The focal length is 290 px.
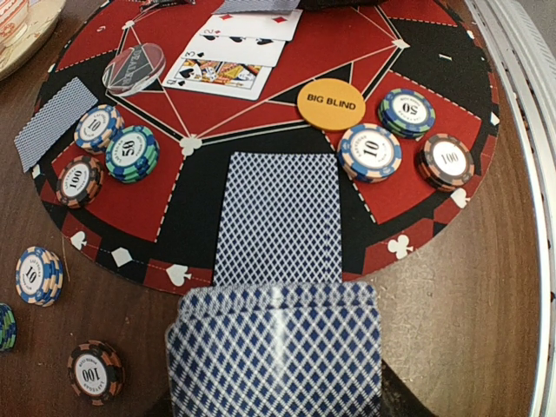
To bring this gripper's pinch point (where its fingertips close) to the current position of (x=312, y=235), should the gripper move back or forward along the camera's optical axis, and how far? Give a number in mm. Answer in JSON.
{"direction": "forward", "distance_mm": 71}

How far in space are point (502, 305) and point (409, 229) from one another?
0.285 feet

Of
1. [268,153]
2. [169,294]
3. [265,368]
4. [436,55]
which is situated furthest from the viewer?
[436,55]

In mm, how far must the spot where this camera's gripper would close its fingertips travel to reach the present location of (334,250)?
80

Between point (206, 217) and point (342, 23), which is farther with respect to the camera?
point (342, 23)

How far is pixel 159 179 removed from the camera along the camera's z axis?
0.18 metres

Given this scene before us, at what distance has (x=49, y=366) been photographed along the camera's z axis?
0.468 ft

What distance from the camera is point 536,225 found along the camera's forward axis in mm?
168

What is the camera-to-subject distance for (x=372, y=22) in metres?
0.23

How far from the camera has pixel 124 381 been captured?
0.14m

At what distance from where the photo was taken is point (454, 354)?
14.4cm

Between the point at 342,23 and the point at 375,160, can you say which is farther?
the point at 342,23

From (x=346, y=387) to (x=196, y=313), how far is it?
4.2cm

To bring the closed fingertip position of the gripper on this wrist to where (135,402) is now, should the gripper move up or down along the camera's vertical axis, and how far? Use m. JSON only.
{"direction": "down", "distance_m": 0.061}

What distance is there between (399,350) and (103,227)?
202 millimetres

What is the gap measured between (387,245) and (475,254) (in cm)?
6.5

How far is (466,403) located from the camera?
13.3 cm

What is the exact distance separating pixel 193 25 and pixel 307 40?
0.383 feet

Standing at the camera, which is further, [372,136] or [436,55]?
[436,55]

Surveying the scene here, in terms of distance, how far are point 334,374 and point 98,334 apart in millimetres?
162

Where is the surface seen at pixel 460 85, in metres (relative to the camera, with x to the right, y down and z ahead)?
(0.153, -0.115, 0.207)

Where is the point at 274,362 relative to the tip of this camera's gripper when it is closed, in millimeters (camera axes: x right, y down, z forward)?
(-4, -18, -28)

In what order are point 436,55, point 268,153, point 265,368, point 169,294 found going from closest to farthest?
1. point 265,368
2. point 169,294
3. point 268,153
4. point 436,55

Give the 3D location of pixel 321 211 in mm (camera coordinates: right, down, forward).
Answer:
(21, -3, 168)

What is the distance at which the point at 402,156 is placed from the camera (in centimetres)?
18.3

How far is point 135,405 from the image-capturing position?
0.14 m

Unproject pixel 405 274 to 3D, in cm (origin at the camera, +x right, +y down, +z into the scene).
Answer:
(7.1, 3.4, 16.1)
